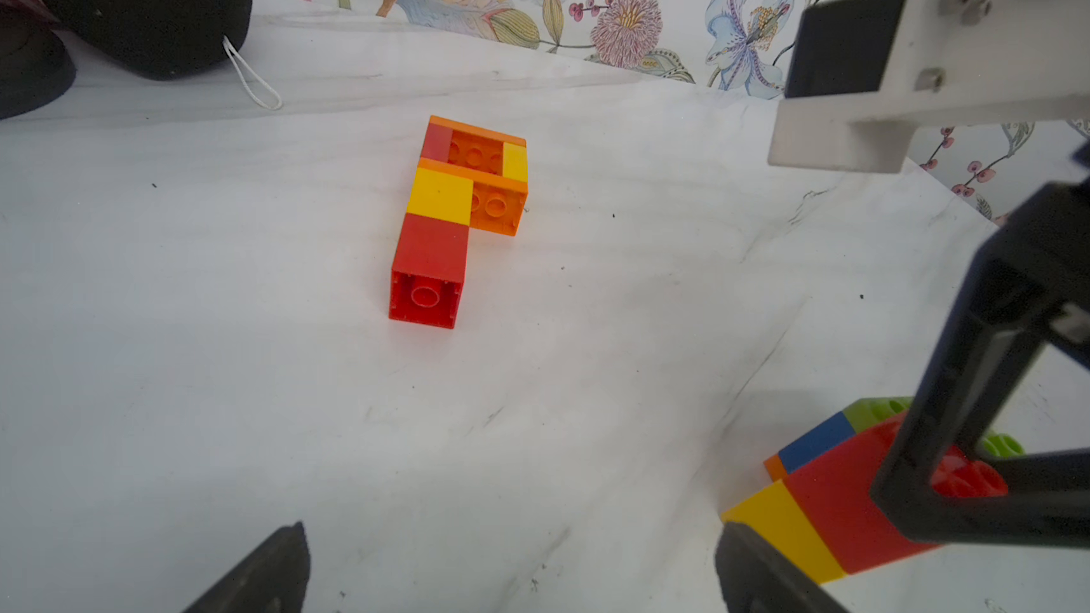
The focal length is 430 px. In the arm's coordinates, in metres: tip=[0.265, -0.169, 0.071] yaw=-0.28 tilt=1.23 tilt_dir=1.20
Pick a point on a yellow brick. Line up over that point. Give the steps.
Yellow brick: at (441, 195)
Spot straight below the gripper: (464, 610)
Offset right in the picture: about -0.031 m
Offset up in the picture: about 0.165 m
Picture right, in the arm's axes = (cos(yaw), sin(yaw)) = (cos(-0.28), sin(-0.28)) = (0.961, -0.276)
Picture up, in the arm's axes = (-sin(yaw), cos(yaw)) = (0.276, 0.961)
Move = offset right * picture right + offset up * picture up = -0.031 * (0.961, -0.276) + 0.165 * (0.276, 0.961) = (0.016, 0.167) m
New position = tip + move = (0.265, -0.169) + (0.016, 0.167) = (0.281, -0.002) m
Length of the move = sqrt(0.016^2 + 0.167^2) = 0.168 m
Lined up to begin with (within 0.02 m)? 0.168 >= 0.02, so no
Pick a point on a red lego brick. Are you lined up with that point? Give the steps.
Red lego brick: at (433, 243)
Spot straight below the gripper: (464, 610)
Offset right in the picture: about -0.031 m
Offset up in the picture: about 0.129 m
Picture right, in the arm's axes = (cos(yaw), sin(yaw)) = (cos(-0.28), sin(-0.28)) = (0.961, -0.276)
Picture up, in the arm's axes = (-sin(yaw), cos(yaw)) = (0.276, 0.961)
Move = offset right * picture right + offset up * picture up = -0.031 * (0.961, -0.276) + 0.129 * (0.276, 0.961) = (0.006, 0.133) m
New position = tip + move = (0.265, -0.169) + (0.006, 0.133) = (0.271, -0.036) m
Length of the move = sqrt(0.006^2 + 0.133^2) = 0.133 m
Lined up (within 0.02 m)? 0.133 >= 0.02, so no
